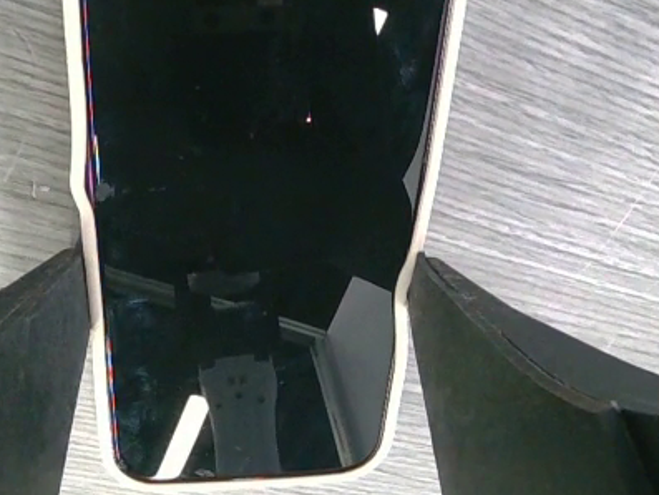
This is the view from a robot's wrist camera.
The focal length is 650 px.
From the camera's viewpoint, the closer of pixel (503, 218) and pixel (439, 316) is pixel (439, 316).
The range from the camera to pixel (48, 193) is 13.7 cm.
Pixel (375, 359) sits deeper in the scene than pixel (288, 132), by 3.3 cm.
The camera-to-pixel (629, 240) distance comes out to 17.8 cm.
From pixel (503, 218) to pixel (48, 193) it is 10.8 cm.
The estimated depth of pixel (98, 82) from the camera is 11.9 cm.
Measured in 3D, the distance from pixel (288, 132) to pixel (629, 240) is 10.0 cm.
